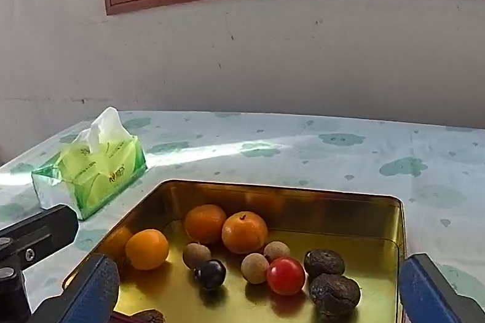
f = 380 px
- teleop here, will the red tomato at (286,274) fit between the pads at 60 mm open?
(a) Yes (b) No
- a
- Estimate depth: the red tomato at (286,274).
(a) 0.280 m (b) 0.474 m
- a
